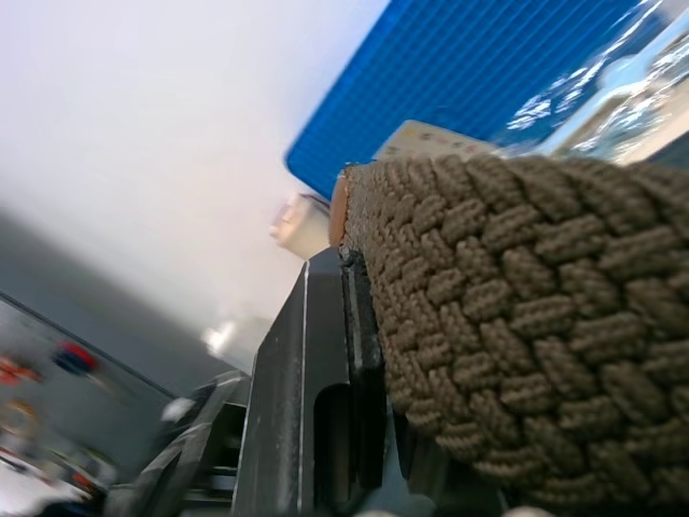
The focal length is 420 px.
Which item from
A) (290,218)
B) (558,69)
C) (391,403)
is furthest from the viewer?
(290,218)

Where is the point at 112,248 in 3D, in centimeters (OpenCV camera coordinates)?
(-49.4, -1.1, 88.3)

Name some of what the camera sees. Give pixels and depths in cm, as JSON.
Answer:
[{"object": "braided belt", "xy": [496, 322], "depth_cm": 5.6}]

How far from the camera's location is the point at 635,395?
0.154ft

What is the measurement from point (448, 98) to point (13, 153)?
32.40 inches

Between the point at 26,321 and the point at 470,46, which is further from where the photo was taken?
the point at 26,321

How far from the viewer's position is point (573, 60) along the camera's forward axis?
43.6 centimetres

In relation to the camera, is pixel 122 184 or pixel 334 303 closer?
pixel 334 303

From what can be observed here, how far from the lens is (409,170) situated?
6.1cm

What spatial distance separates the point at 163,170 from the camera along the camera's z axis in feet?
2.450

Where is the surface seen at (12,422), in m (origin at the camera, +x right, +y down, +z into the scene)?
(-0.692, 0.352, 0.857)

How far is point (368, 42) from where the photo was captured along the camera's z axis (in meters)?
0.477

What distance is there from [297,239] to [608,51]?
0.454 metres

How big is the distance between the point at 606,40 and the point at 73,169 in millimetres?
865

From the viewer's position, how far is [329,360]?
0.058 meters

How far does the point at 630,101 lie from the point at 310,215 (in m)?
0.431

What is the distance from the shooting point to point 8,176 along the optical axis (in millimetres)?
832

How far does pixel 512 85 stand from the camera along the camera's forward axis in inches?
18.25
